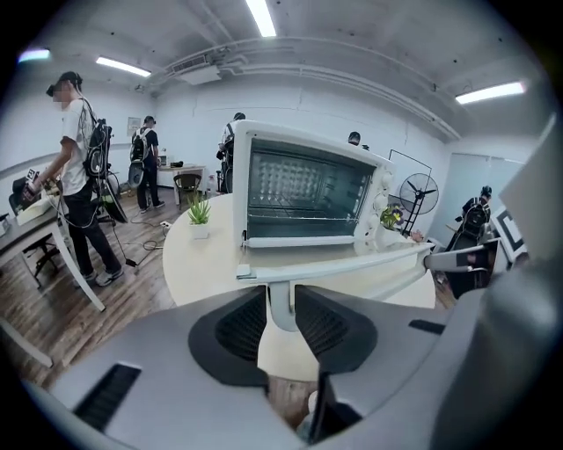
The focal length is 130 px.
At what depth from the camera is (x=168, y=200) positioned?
2.411 m

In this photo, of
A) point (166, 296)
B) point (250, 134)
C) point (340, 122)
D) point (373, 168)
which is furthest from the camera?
point (340, 122)

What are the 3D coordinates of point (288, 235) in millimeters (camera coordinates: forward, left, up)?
(330, -20, -35)

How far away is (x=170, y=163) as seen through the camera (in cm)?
222.3

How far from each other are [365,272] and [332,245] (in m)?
0.123

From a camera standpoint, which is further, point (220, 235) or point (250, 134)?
point (220, 235)

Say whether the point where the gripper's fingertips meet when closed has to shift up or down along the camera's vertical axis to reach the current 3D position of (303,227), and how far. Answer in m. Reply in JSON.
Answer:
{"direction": "up", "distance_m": 0.041}

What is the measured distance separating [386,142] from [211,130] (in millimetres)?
3881

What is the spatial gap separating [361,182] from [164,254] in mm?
550

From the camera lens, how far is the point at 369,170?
306 mm

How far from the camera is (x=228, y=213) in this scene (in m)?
0.496

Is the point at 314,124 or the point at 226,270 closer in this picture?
the point at 226,270

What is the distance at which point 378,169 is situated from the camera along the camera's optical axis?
0.285 metres

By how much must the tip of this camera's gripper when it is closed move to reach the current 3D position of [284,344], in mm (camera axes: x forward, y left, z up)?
(36, 2, -116)

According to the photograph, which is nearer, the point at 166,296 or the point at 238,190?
the point at 238,190

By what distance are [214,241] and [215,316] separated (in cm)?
30.4

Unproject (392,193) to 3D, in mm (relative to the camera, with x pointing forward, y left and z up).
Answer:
(2196, -2295, 579)

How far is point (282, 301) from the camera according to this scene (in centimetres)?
10.7

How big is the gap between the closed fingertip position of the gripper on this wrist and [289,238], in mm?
214

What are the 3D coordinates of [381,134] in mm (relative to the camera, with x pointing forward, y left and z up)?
(2089, -2135, 1846)

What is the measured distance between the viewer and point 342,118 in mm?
2136

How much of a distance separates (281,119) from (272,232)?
9.582 ft

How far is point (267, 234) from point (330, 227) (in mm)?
172

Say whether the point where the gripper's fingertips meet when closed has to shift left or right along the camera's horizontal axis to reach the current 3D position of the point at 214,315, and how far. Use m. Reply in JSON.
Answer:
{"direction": "left", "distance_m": 0.044}

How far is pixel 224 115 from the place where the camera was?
235.5 centimetres

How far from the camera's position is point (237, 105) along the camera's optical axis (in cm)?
225.5

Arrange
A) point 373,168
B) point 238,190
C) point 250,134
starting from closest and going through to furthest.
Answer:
point 250,134 → point 238,190 → point 373,168
